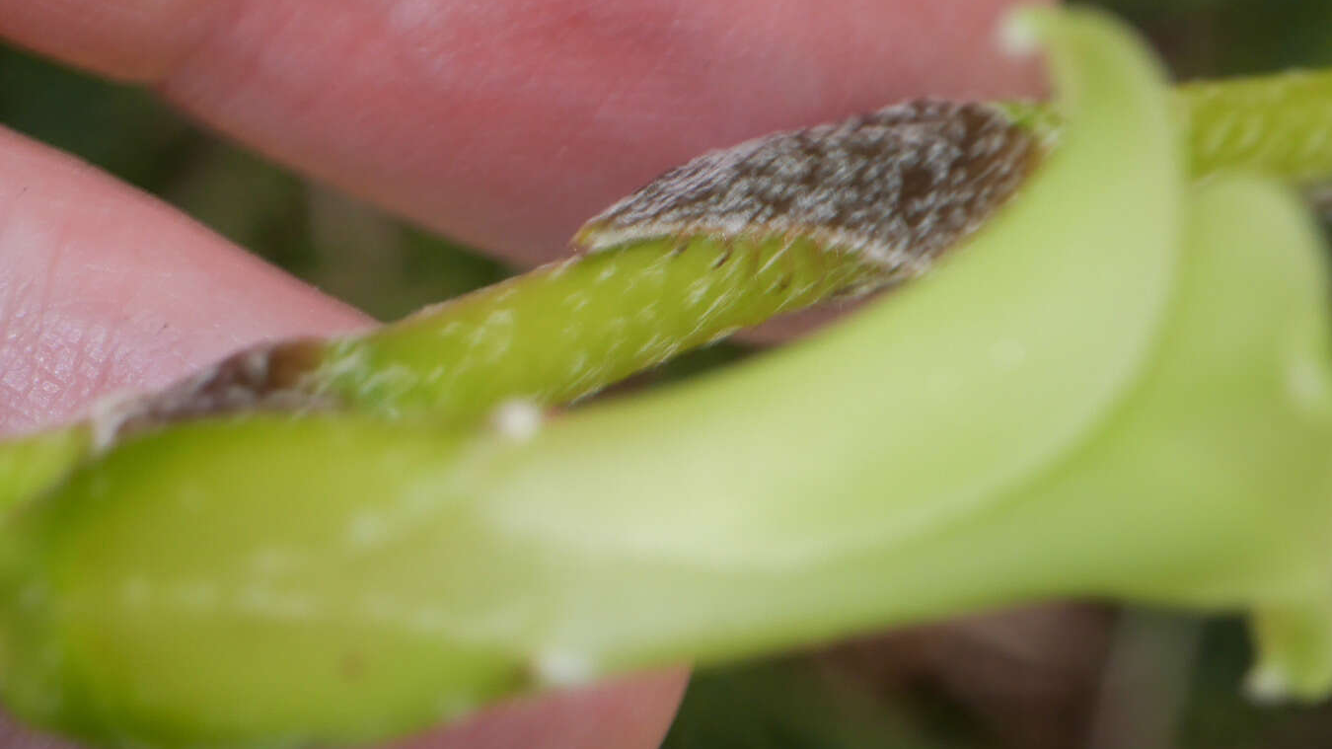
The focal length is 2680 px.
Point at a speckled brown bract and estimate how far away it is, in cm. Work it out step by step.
Pixel: (842, 187)
Edge pixels: (583, 228), (1036, 160)
Apparent size = sqrt((1036 - 583)**2 + (228 - 160)**2) = 458 px
Real size ~ 1.9 cm
Distance = focal length * real size / apparent size = 2680 * 1.9 / 458 = 11.1 cm
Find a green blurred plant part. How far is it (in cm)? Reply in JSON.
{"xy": [749, 486], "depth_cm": 8.4}
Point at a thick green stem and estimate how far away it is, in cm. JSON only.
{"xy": [490, 343], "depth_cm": 9.8}
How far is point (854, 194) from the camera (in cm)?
10.8
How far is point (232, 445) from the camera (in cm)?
8.6
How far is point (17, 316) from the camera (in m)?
0.142
